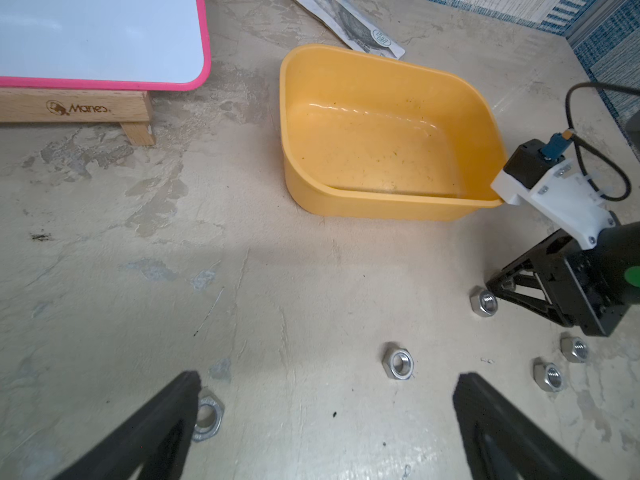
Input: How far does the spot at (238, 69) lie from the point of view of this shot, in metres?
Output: It's 0.313 m away.
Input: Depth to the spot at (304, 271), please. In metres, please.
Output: 0.252 m or so.
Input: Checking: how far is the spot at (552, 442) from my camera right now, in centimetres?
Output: Looks like 6.1 cm.
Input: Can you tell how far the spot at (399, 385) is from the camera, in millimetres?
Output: I'd estimate 237 mm.
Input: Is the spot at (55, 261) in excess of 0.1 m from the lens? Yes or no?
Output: Yes
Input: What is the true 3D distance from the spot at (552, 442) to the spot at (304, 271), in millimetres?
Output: 203 mm
